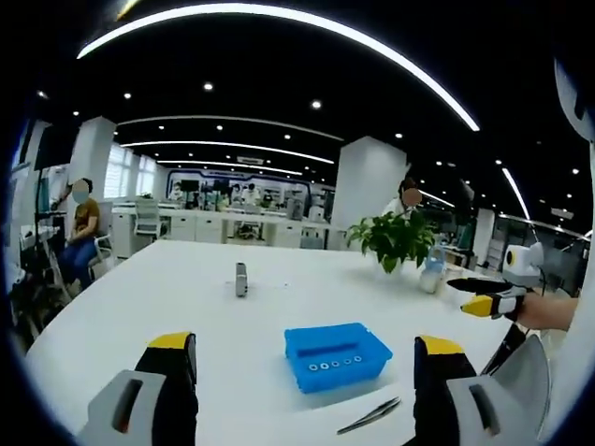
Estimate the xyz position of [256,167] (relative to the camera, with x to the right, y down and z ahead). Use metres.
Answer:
(-1.155, -1.574, 5.376)

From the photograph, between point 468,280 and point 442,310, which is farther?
point 442,310

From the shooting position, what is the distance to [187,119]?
3248mm

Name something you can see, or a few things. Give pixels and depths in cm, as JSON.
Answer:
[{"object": "potted plant", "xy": [395, 238], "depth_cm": 68.5}, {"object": "container", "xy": [326, 377], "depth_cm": 21.7}]

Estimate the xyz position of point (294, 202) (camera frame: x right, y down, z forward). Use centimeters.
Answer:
(-5.9, -37.0, 354.3)

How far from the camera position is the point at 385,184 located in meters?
3.107

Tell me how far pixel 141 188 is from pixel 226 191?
9.135 feet

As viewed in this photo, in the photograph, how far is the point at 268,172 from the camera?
5.453 meters

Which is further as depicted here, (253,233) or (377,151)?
(253,233)

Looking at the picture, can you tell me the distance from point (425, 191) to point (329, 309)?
4.955m

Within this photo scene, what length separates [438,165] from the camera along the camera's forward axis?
10.878 ft

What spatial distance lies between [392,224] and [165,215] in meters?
2.717

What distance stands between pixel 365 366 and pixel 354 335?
4.53 inches

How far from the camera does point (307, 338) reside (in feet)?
1.063

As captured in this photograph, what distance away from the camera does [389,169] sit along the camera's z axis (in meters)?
3.104

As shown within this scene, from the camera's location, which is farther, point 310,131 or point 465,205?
point 310,131

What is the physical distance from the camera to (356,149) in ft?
10.834

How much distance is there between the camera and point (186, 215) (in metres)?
2.372
